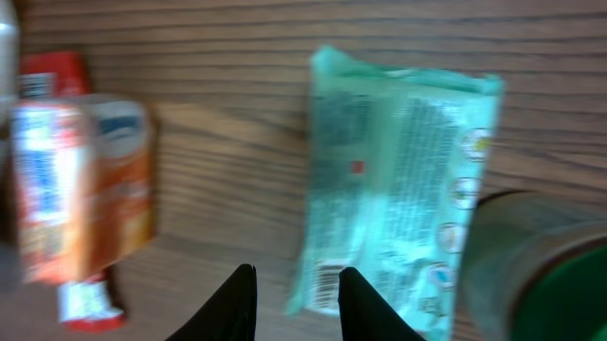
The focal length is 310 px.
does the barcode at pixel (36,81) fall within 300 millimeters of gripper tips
Yes.
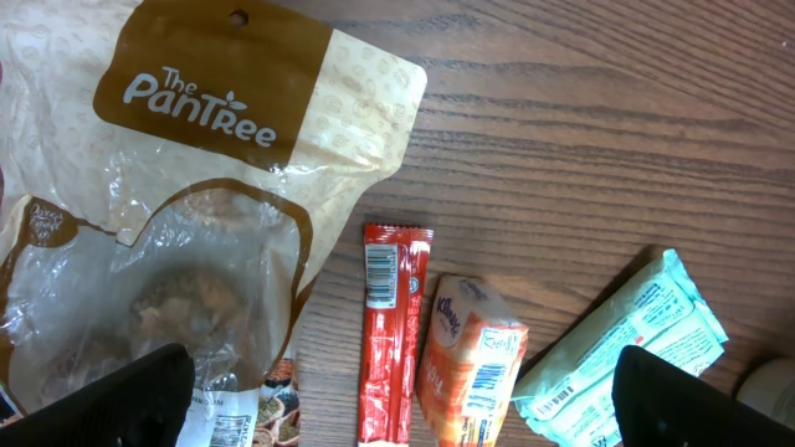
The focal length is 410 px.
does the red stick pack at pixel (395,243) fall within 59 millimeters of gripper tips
No.
